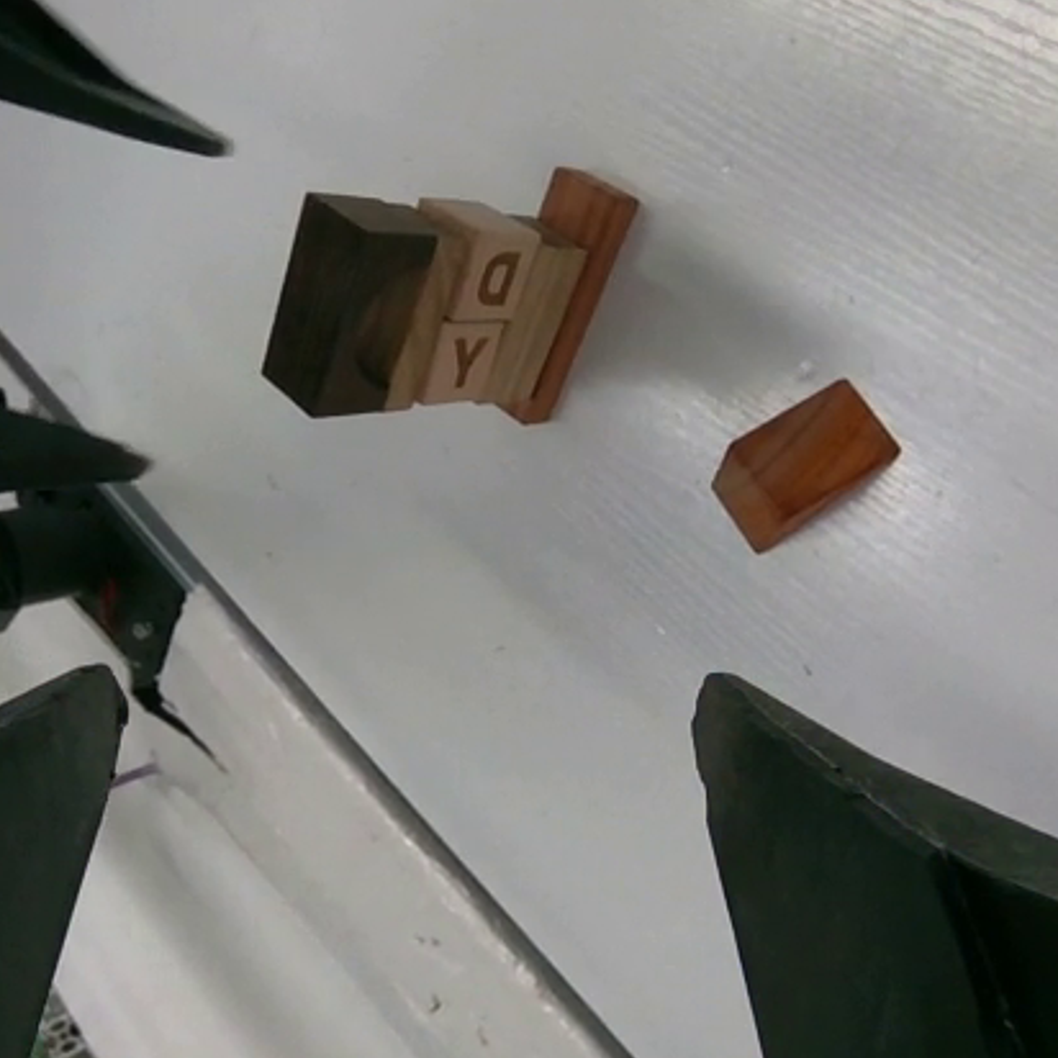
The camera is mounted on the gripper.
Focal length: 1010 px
How far is it from the block at column 807, row 463 over to the tower at column 448, row 288? A rough figure will do. Tell me briefly. Best guess: 5 inches.
longest dimension the block at column 807, row 463
A rough figure will do. Tell me briefly. 2 inches, roughly.
From where this photo was taken, how far away is the block at column 807, row 463? A rough figure will do. Tell me briefly. Somewhere near 12 inches.
Compared to 0.7 inches, is the block at column 807, row 463 wider? Write 1 for yes and 0 for no. 1
